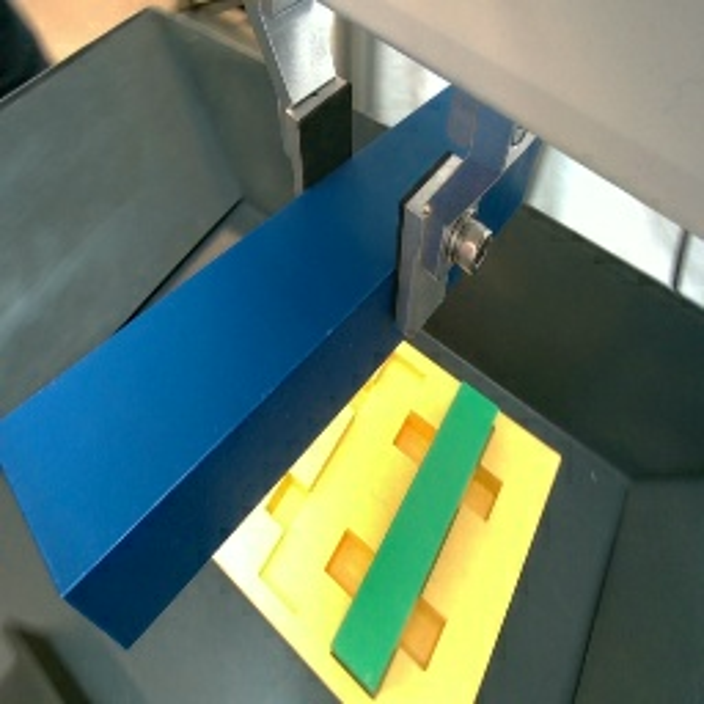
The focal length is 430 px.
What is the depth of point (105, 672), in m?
0.36
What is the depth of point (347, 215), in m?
0.15
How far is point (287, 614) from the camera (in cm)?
33.0
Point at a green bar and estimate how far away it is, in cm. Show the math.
Pixel: (367, 639)
Edges: (391, 527), (438, 549)
Span in the image = √((438 − 391)² + (549 − 527)²) = 52 px
Actual span ≈ 3.7 cm
Depth = focal length × actual span ÷ span in the image = 430 × 3.7 ÷ 52 = 30.6 cm
